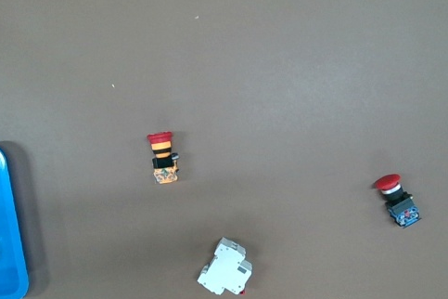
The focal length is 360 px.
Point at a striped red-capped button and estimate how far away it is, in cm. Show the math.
Pixel: (386, 183)
Edges: (377, 188), (399, 175)
Size in the image = sqrt((399 - 377)^2 + (188 - 175)^2) = 26 px
Actual size: about 3.7 cm
Depth = focal length * actual size / size in the image = 360 * 3.7 / 26 = 51.2 cm
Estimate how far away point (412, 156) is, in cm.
55.7
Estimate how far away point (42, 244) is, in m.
0.597
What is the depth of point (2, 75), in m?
0.561
